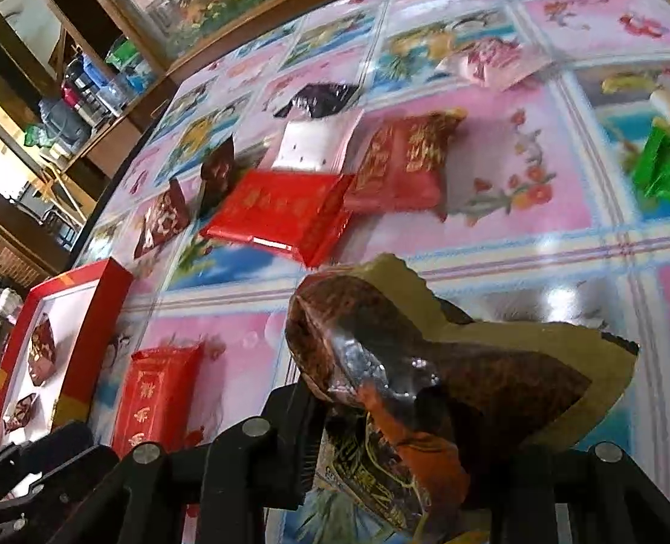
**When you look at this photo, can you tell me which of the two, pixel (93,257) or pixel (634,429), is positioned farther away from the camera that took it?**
Checking pixel (93,257) against pixel (634,429), the farther from the camera turns out to be pixel (93,257).

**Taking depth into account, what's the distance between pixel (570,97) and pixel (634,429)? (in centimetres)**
Straight-line distance, pixel (570,97) to pixel (634,429): 17.7 centimetres.

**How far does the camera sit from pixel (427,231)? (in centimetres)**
Pixel (427,231) lies at roughly 16.6 centimetres from the camera.

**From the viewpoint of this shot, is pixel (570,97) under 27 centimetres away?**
Yes.

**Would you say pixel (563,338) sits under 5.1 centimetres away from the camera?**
No.

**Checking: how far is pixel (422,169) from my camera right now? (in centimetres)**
In camera coordinates, pixel (422,169) has a depth of 16.5 centimetres.

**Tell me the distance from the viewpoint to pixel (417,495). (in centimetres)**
Pixel (417,495) has a depth from the camera of 6.9 centimetres.

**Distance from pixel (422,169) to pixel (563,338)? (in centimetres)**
The distance from pixel (563,338) to pixel (422,169) is 11.4 centimetres.

